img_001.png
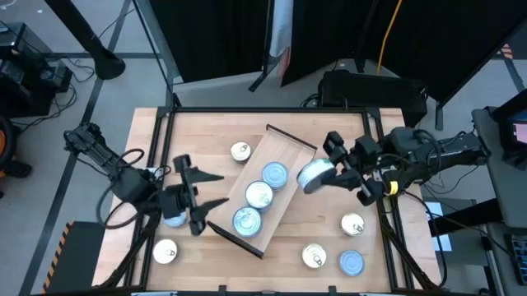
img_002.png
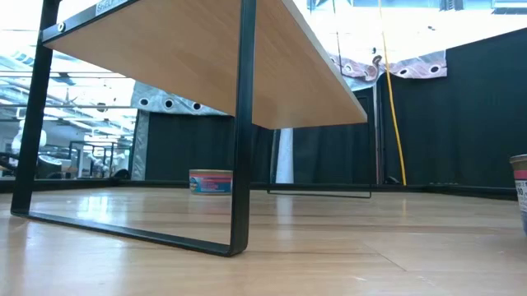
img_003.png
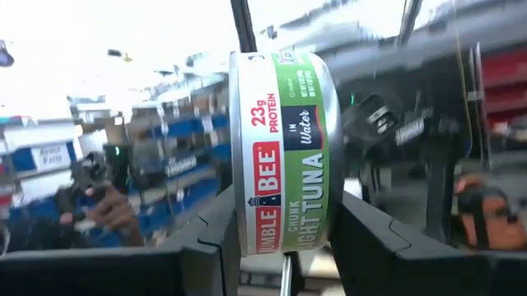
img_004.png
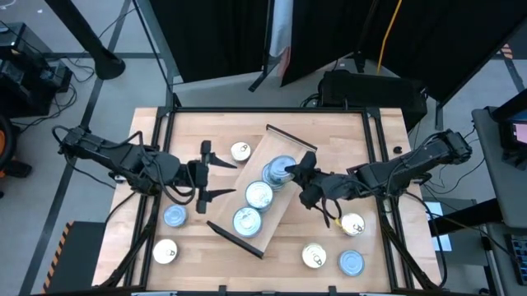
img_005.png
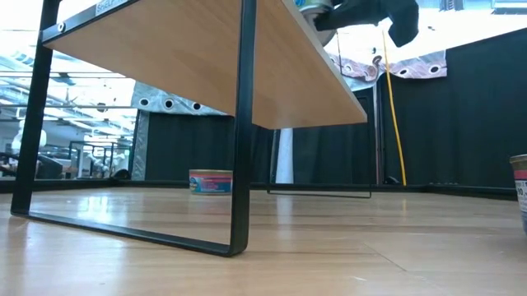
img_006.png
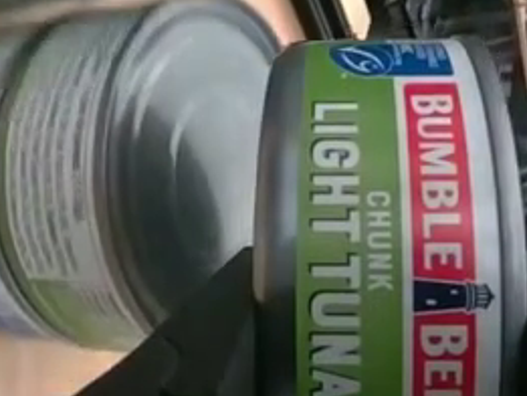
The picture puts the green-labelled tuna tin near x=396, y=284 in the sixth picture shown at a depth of 8 centimetres.
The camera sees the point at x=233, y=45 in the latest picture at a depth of 15 centimetres.
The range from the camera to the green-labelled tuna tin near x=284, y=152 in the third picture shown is 8 centimetres.
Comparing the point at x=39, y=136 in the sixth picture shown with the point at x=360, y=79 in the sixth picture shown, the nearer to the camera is the point at x=360, y=79 in the sixth picture shown.
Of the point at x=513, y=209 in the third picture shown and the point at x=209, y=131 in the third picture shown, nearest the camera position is the point at x=513, y=209 in the third picture shown.
